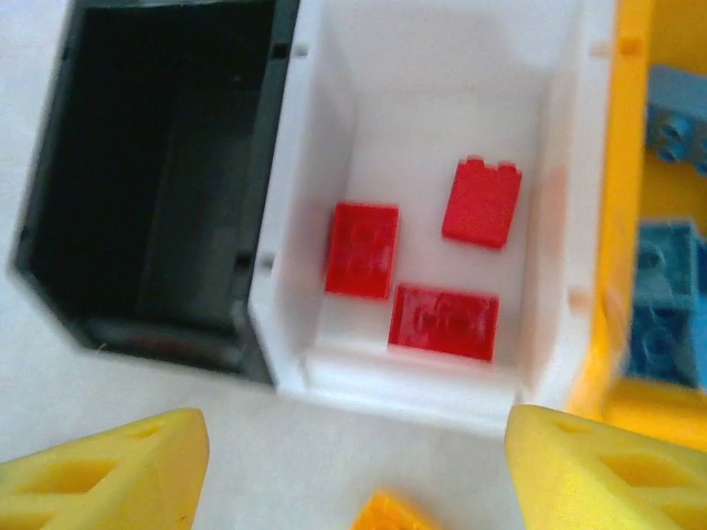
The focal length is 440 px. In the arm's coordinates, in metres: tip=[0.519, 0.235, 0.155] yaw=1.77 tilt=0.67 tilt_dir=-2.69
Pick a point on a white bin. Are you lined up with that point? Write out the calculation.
White bin: at (331, 364)
Where the gripper would land, going straight down: (397, 389)
Gap right in the image ≈ -0.028 m
Gap up in the image ≈ 0.010 m
Image right, in the arm's axes = (cos(yaw), sin(yaw)) = (cos(1.77), sin(1.77)) = (-0.198, 0.980)
Image up, in the arm's axes = (-sin(yaw), cos(yaw)) = (-0.980, -0.198)
Move = gap right × image right + gap up × image up = -0.028 × (-0.198, 0.980) + 0.010 × (-0.980, -0.198) = (-0.004, -0.029) m
Goal = tip + move = (0.519, 0.235) + (-0.004, -0.029) = (0.515, 0.206) m
Distance to move = √((-0.004)² + (-0.029)²) = 0.029 m
Lined up (within 0.02 m)? 0.029 ≥ 0.02, so no
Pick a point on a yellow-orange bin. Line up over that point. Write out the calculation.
Yellow-orange bin: at (624, 166)
Where the gripper would land, going straight down: (397, 389)
Gap right in the image ≈ 0.082 m
Gap up in the image ≈ 0.076 m
Image right, in the arm's axes = (cos(yaw), sin(yaw)) = (cos(1.77), sin(1.77)) = (-0.198, 0.980)
Image up, in the arm's axes = (-sin(yaw), cos(yaw)) = (-0.980, -0.198)
Move = gap right × image right + gap up × image up = 0.082 × (-0.198, 0.980) + 0.076 × (-0.980, -0.198) = (-0.091, 0.065) m
Goal = tip + move = (0.519, 0.235) + (-0.091, 0.065) = (0.428, 0.300) m
Distance to move = √((-0.091)² + 0.065²) = 0.112 m
Already lined up (within 0.02 m)? 0.112 ≥ 0.02, so no
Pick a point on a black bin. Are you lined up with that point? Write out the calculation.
Black bin: at (144, 188)
Where the gripper would land, going straight down: (397, 389)
Gap right in the image ≈ -0.152 m
Gap up in the image ≈ 0.113 m
Image right, in the arm's axes = (cos(yaw), sin(yaw)) = (cos(1.77), sin(1.77)) = (-0.198, 0.980)
Image up, in the arm's axes = (-sin(yaw), cos(yaw)) = (-0.980, -0.198)
Move = gap right × image right + gap up × image up = -0.152 × (-0.198, 0.980) + 0.113 × (-0.980, -0.198) = (-0.081, -0.171) m
Goal = tip + move = (0.519, 0.235) + (-0.081, -0.171) = (0.438, 0.064) m
Distance to move = √((-0.081)² + (-0.171)²) = 0.189 m
Lined up (within 0.02 m)? 0.189 ≥ 0.02, so no
